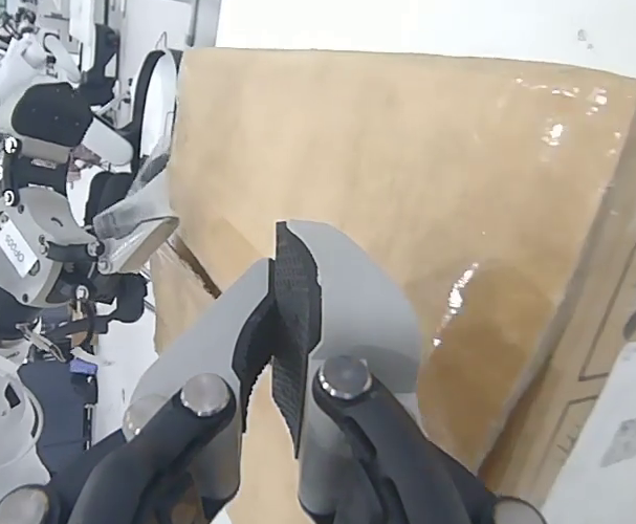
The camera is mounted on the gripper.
the spot at 322,80 z-depth: 16.3 cm.
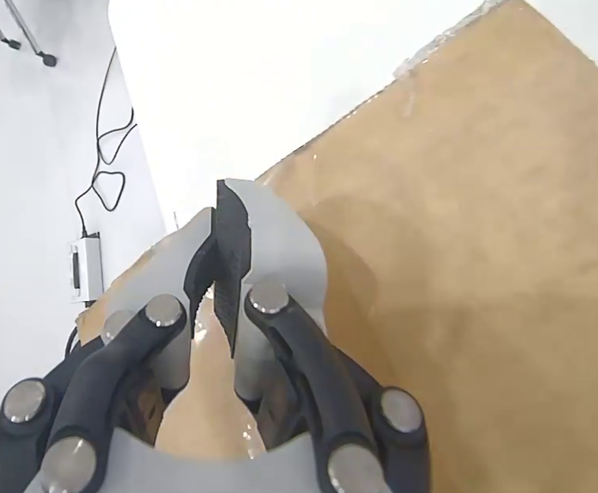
the spot at 20,221 z-depth: 156.3 cm.
